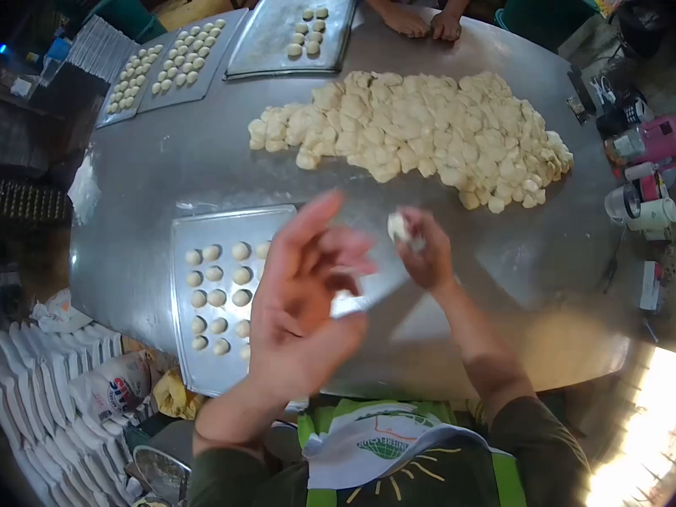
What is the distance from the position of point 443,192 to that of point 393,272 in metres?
0.21

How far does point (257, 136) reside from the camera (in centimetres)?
53.4

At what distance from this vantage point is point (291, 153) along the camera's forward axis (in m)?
0.57

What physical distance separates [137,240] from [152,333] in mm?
274

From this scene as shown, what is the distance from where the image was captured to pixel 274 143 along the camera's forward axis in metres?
0.55

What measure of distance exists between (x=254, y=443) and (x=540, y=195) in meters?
0.76

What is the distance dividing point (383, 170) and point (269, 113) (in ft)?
0.98

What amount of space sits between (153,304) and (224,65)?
2.379ft

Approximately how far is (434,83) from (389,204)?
1.083 feet

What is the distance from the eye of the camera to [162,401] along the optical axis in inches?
47.34

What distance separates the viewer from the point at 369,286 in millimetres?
554

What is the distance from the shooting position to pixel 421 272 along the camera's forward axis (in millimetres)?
391

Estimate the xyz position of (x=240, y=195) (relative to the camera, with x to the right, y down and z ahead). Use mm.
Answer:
(-227, -136, 567)

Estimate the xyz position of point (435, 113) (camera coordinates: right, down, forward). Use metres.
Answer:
(0.208, -0.302, 0.471)

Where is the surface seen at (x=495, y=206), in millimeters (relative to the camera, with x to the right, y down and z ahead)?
(357, -110, 505)

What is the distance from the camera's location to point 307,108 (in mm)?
520

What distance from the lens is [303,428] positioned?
0.49 m

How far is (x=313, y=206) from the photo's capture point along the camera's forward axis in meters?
0.17
